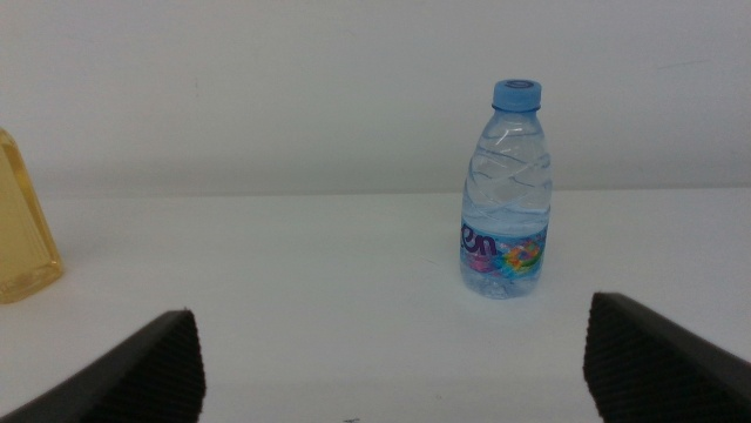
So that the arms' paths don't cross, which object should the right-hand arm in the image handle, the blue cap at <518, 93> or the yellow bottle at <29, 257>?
the blue cap
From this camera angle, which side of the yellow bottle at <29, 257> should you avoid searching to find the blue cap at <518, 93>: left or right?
left
